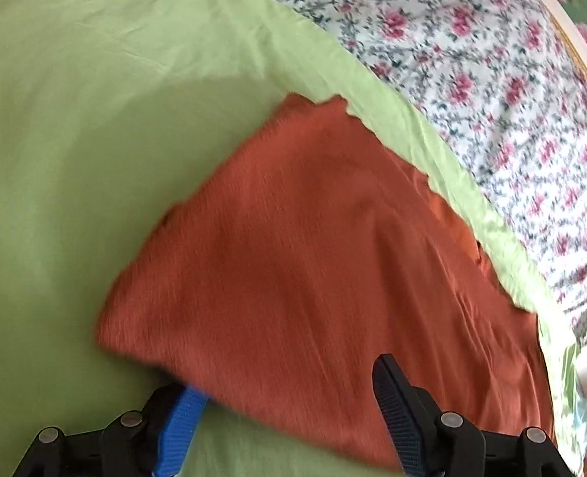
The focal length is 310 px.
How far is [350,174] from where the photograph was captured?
0.735 feet

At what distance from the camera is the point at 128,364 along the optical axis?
86mm

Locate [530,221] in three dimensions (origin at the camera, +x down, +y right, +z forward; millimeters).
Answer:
(-49, 455, 469)

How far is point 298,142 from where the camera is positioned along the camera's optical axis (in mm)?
208

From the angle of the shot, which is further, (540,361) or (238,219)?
(540,361)

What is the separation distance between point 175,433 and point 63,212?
0.091 metres

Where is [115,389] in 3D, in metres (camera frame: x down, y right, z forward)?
(0.046, -0.058, 0.078)

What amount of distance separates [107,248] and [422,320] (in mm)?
187

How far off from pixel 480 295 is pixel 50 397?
34.3 cm

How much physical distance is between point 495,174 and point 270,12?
1.425 ft

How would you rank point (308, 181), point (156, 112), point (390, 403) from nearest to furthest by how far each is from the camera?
1. point (390, 403)
2. point (156, 112)
3. point (308, 181)

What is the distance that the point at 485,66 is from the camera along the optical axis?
34.6cm

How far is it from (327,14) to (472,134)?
292 mm

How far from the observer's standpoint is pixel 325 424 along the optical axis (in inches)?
4.48

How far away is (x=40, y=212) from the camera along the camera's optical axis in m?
0.089

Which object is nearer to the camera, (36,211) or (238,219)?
(36,211)

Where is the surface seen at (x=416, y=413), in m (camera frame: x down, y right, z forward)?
(0.049, 0.035, 0.072)

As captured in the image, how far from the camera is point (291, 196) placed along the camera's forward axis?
0.177 m

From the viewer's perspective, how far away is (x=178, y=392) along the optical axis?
0.272 feet

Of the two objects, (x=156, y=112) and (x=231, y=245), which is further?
(x=156, y=112)

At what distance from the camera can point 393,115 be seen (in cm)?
38.1

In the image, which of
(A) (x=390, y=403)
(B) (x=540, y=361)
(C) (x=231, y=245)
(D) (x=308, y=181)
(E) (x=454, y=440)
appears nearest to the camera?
(E) (x=454, y=440)

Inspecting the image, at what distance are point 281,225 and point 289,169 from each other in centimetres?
4.7
